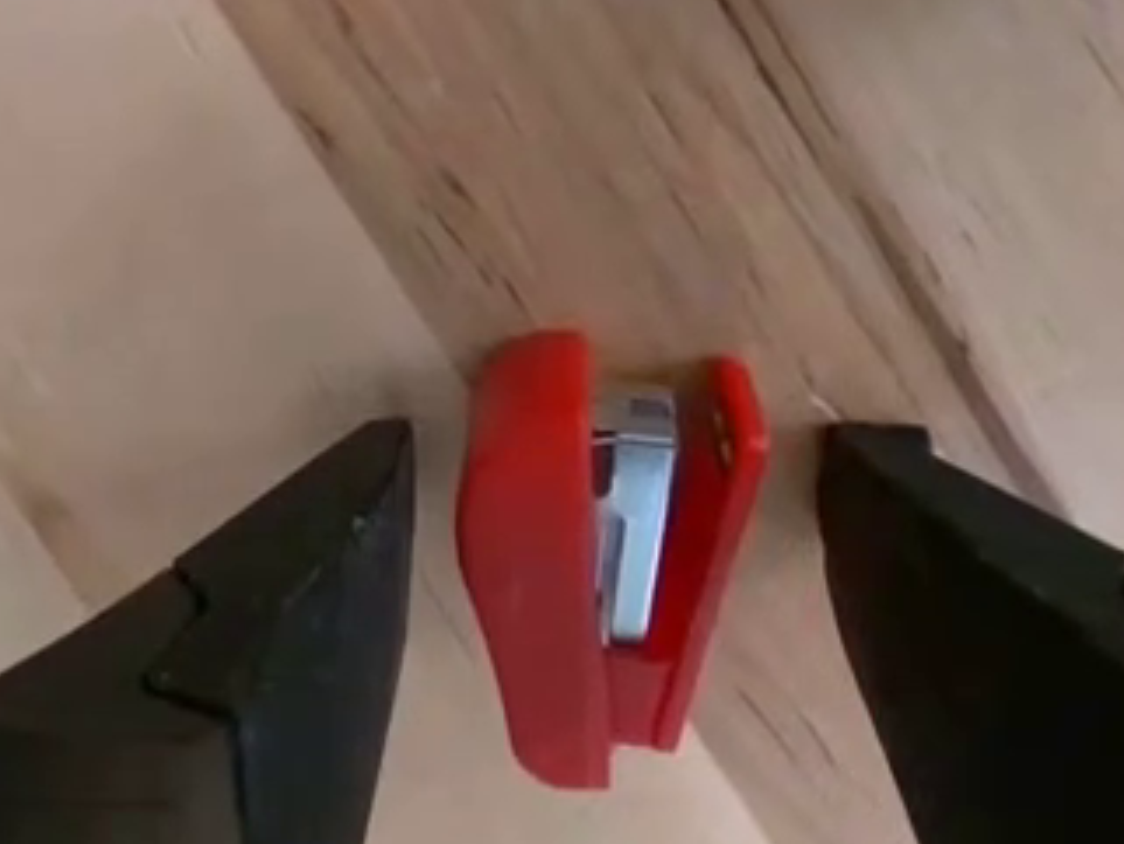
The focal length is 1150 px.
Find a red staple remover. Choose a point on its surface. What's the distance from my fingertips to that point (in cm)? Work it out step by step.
Where the fingertips would meet: at (632, 467), depth ≈ 10.9 cm
Red staple remover: at (611, 492), depth ≈ 10.0 cm
Ahead = object depth - fingertip depth = 10.0 - 10.9 = -0.9 cm
Right of the fingertips ≈ -0.3 cm
Down from the fingertips ≈ 0.1 cm
Distance = sqrt(ahead^2 + right^2 + down^2) = sqrt((-0.9)^2 + (-0.3)^2 + 0.1^2) = 1.0 cm
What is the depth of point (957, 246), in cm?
10.1
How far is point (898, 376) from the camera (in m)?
0.107
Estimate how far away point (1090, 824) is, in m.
0.065
